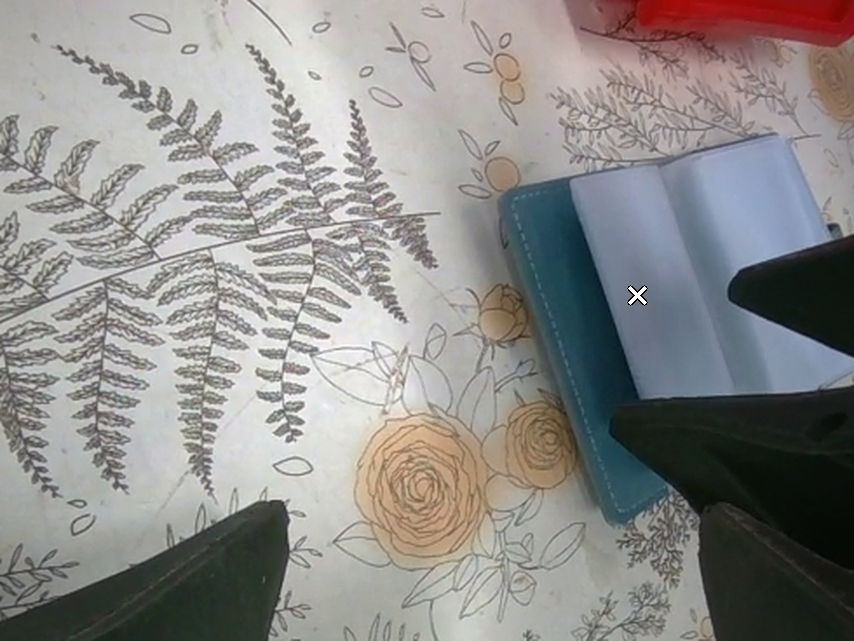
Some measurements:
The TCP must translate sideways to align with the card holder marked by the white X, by 42 millimeters right.
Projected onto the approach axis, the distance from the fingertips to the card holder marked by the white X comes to 97 millimeters.
